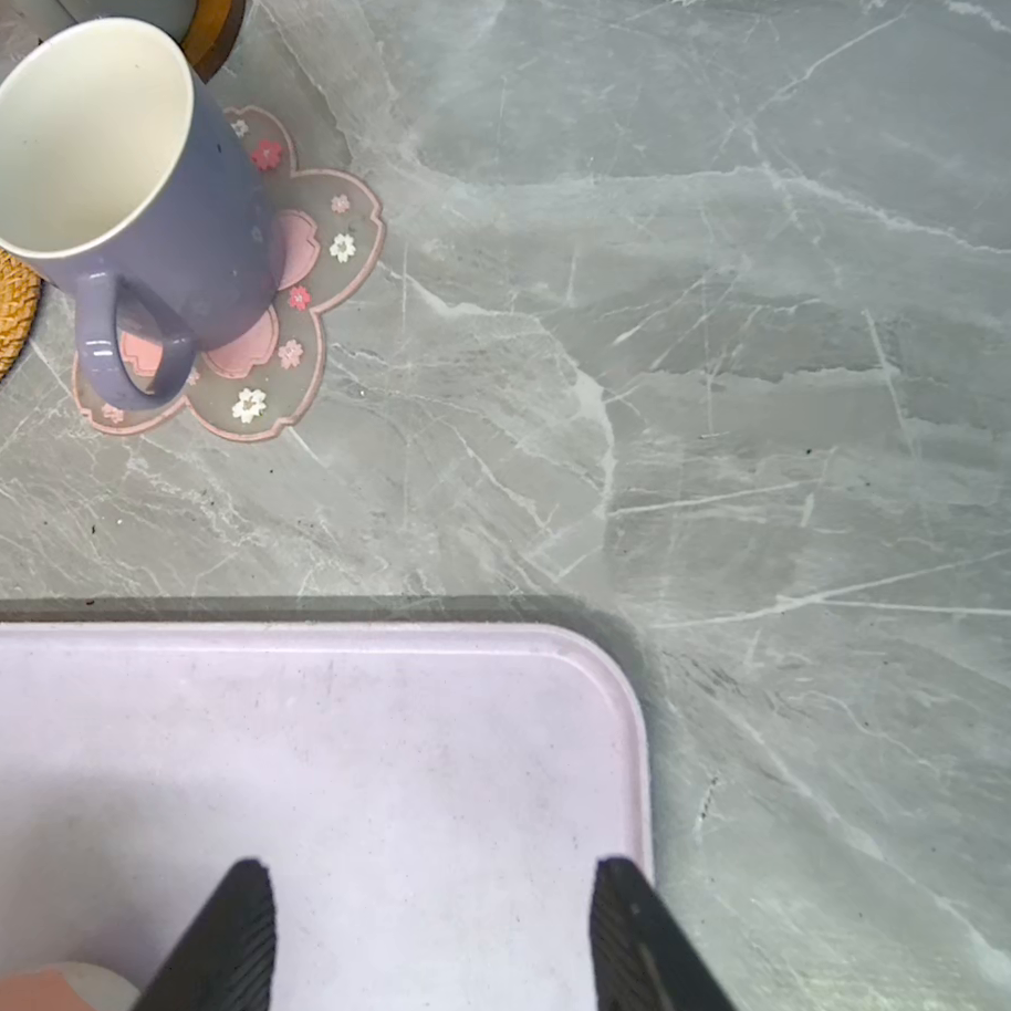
Operator: Ignore everything else; how wide is the lavender mug @ (113, 176)? Roughly is fine.
Robot: I'd say 0.08 m.
